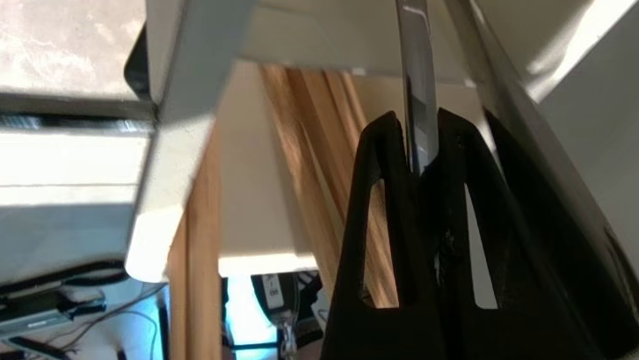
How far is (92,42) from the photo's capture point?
0.829 metres

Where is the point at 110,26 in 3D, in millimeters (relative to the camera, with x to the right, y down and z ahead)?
(-287, -212, 811)

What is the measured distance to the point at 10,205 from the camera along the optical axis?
1.110 meters

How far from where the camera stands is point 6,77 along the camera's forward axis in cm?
84.9

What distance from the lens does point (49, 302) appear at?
4.731 feet

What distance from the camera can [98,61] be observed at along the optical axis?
0.862m

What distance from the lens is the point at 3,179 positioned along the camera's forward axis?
1.040 metres

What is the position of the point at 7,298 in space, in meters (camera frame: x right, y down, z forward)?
(-0.732, 0.279, 1.425)

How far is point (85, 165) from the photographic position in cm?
106.5

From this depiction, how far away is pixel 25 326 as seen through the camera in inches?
58.48

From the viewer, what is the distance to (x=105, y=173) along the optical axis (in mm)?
1093
